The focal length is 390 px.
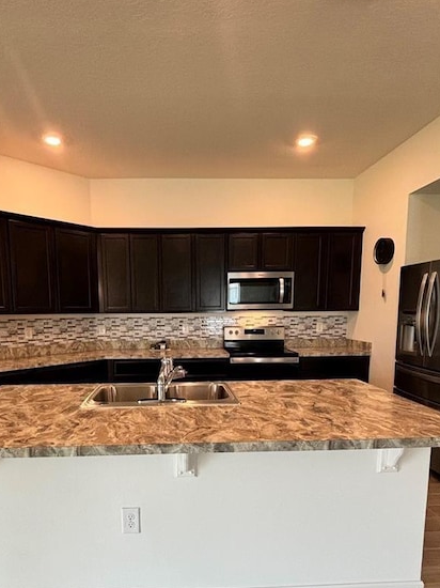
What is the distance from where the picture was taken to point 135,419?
63.2 inches

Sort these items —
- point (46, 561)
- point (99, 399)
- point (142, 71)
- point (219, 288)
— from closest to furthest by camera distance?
point (46, 561)
point (99, 399)
point (142, 71)
point (219, 288)

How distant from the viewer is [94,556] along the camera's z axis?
5.15ft

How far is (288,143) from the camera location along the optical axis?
3.87 metres

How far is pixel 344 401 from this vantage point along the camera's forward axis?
2011mm

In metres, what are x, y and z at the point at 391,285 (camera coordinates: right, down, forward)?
(1.66, -0.03, 4.01)

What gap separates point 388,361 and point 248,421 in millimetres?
2814

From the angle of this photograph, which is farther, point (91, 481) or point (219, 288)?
point (219, 288)

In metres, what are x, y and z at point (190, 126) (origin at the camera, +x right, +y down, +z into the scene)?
(-0.26, -1.33, 3.45)

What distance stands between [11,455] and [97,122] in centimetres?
280

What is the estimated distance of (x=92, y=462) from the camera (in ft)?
5.21

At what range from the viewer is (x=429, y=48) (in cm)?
261

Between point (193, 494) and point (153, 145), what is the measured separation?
3.18 m

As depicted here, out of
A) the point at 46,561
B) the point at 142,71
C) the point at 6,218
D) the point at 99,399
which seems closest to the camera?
the point at 46,561

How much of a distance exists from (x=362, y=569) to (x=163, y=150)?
3.66 meters

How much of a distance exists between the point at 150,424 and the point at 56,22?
2107mm

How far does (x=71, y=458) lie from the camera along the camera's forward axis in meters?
1.58

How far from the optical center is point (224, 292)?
455 centimetres

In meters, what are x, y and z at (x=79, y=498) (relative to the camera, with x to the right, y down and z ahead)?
(-0.63, 0.92, 1.58)

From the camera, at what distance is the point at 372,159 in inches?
173

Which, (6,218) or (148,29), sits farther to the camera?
(6,218)

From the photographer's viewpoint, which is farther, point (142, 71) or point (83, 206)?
point (83, 206)

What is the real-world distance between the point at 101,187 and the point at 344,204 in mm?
2891
